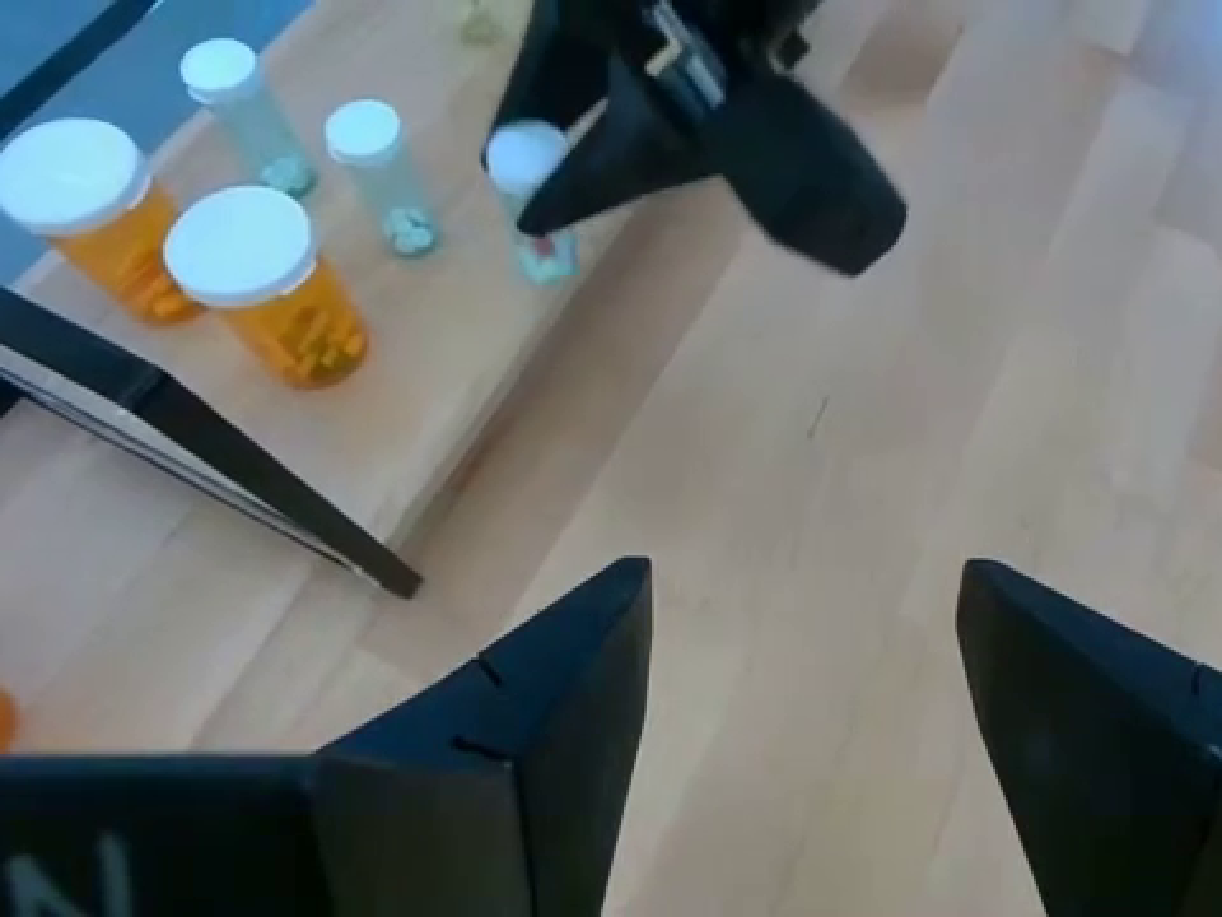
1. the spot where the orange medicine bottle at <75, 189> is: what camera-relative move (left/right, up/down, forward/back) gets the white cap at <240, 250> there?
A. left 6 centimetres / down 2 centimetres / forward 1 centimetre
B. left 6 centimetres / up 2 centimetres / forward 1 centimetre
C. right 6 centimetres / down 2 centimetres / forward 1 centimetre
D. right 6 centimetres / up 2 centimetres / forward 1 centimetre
B. left 6 centimetres / up 2 centimetres / forward 1 centimetre
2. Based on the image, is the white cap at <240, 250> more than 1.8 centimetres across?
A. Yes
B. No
A. Yes
